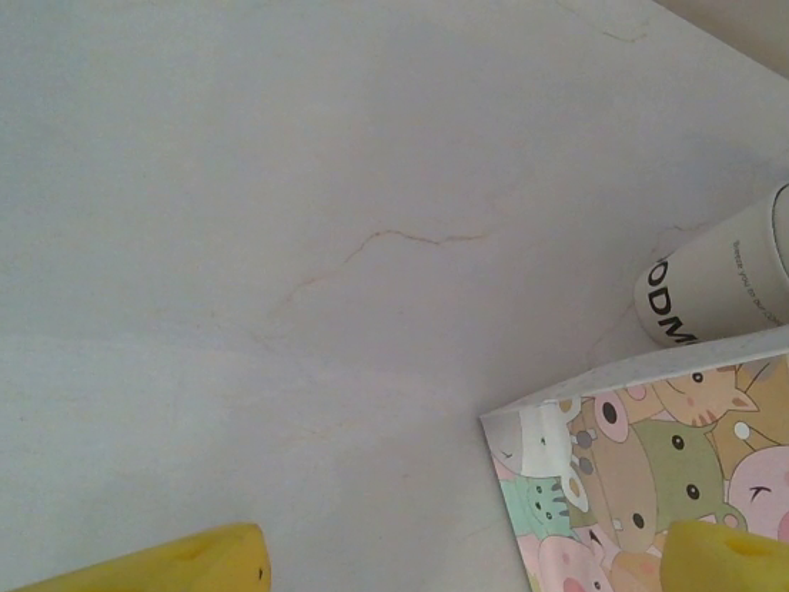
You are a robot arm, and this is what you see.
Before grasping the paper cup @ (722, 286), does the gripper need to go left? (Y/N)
N
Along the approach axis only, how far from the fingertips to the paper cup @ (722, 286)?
The paper cup @ (722, 286) is 24.1 centimetres ahead.
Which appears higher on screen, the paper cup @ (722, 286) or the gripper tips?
The paper cup @ (722, 286) is higher in the photo.
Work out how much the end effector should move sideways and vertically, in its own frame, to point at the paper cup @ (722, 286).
It's 15.3 centimetres to the right and 4.0 centimetres down in the gripper's frame.
